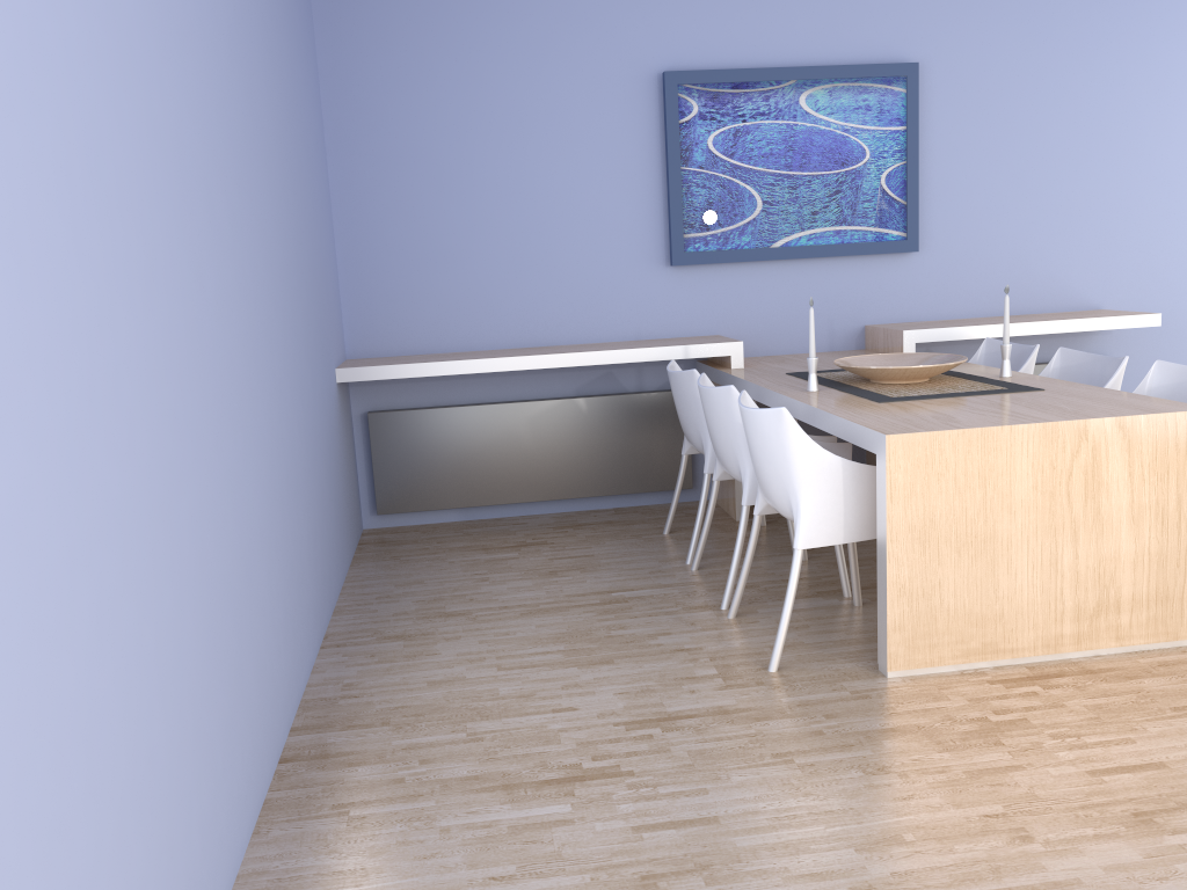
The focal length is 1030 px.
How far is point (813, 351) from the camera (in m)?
3.772
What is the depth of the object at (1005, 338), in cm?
388.4
